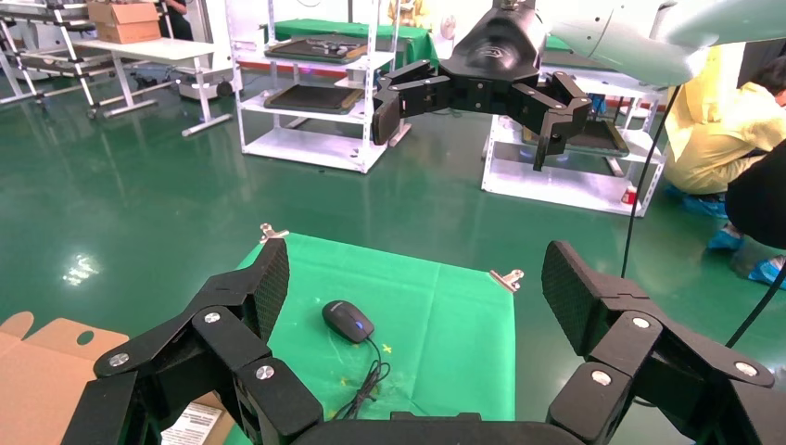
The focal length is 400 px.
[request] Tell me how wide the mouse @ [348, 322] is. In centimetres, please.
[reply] Something like 5.1cm.
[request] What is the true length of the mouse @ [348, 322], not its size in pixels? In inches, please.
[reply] About 3.5in.
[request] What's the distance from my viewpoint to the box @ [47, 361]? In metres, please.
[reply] It's roughly 0.606m from the lens.
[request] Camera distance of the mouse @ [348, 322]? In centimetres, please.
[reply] 68.4cm, roughly.
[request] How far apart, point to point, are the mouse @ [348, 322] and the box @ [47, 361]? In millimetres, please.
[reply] 456mm or so.
